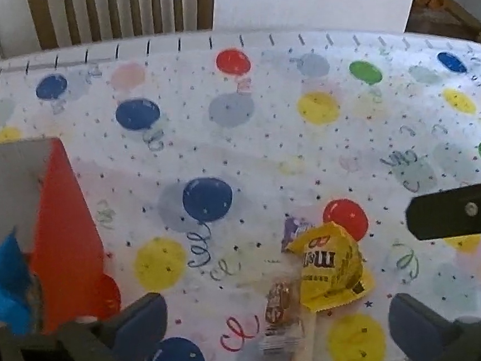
- If the photo were mistakenly rotated 180 degrees and then flipped left-to-right, which side of centre would the yellow snack pack be on, left or right?
- Right.
- Turn this picture through a full turn: is the yellow snack pack then on the right or left of it?
- Right.
